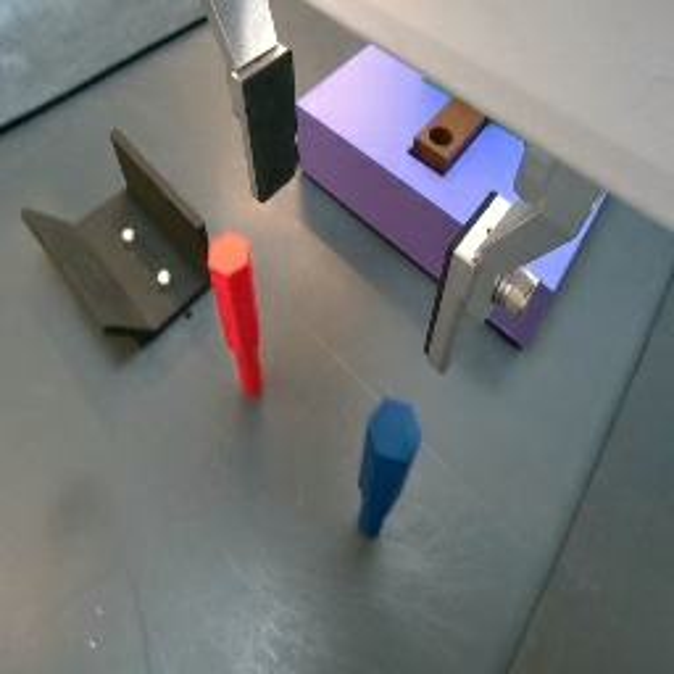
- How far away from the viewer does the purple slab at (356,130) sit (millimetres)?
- 331 mm.
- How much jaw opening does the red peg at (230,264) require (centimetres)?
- 1.9 cm.
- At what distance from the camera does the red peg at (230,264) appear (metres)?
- 0.205 m.
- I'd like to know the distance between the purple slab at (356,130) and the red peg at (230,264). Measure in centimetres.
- 17.6 cm.
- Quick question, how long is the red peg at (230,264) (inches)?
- 3.7 in.
